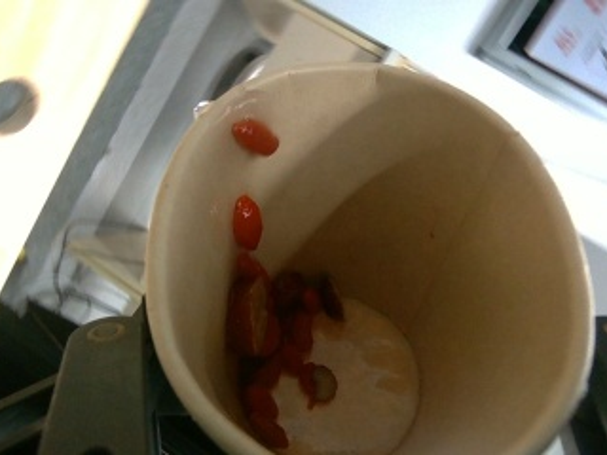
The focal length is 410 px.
### Let me check the distance from the tipped paper cup at (x=368, y=264) to the surface at (x=122, y=163). [cm]
160.6 centimeters

### Check whether the distance from the camera to the tipped paper cup at (x=368, y=264) exceeds 30 centimeters. Answer yes or no.
No

### Looking at this photo, what's the depth of the surface at (x=475, y=298) in cm?
10.0 centimeters

### what is distance between the surface at (x=431, y=200) and the surface at (x=562, y=127)
[cm]
147.3 centimeters

### Given the surface at (x=452, y=336) and the surface at (x=122, y=163), return the one closer to the camera.
The surface at (x=452, y=336)

### Depth of the surface at (x=21, y=308) from the viewer in cm?
129.9 centimeters

### the depth at the surface at (x=431, y=200) in cm?
11.3 centimeters

### If I'm looking through this camera, how far away is the surface at (x=285, y=38) in cm?
142.5 centimeters

